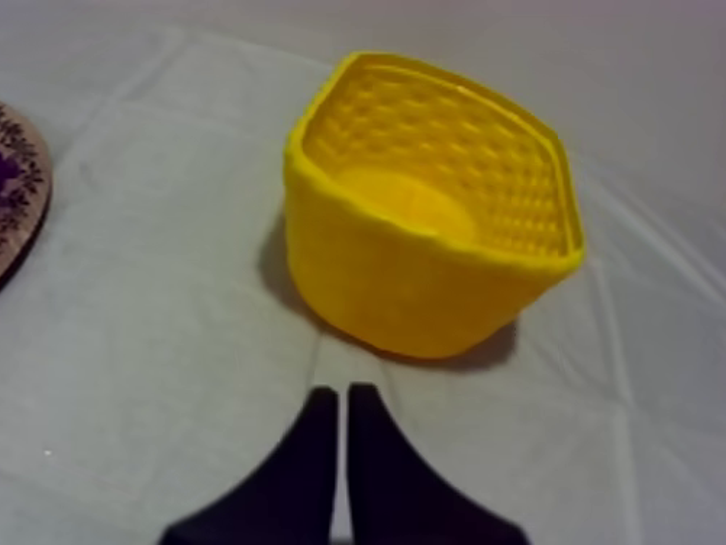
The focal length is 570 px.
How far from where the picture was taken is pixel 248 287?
351 mm

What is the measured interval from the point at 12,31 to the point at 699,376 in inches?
30.63

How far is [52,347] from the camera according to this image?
0.906 ft

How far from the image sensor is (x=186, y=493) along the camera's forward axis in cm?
24.7

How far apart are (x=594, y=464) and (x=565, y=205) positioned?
17.2 centimetres

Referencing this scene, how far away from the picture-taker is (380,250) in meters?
0.278

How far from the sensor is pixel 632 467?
334mm

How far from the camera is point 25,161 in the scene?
0.355 metres

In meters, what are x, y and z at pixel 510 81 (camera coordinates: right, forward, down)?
(0.169, 0.606, -0.219)

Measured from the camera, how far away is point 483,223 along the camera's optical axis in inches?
17.87

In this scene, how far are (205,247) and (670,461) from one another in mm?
362

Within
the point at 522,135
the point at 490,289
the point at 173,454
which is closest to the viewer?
the point at 173,454

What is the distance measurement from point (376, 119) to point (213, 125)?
141 mm

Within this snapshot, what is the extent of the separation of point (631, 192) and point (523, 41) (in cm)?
21.9

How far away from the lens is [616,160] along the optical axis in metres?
0.643

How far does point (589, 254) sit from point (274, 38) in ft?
1.350

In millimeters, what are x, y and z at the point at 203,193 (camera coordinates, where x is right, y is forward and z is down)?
(-117, 399, -58)

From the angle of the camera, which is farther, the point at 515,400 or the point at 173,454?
the point at 515,400

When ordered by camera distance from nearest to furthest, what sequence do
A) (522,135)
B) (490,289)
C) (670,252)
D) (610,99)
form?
(490,289), (522,135), (670,252), (610,99)

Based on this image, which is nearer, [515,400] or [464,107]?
[515,400]

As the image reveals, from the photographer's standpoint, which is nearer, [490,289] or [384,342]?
[490,289]

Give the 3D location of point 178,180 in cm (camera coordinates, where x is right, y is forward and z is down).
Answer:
(-13.7, 40.1, -6.9)

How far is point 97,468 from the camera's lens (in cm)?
24.0
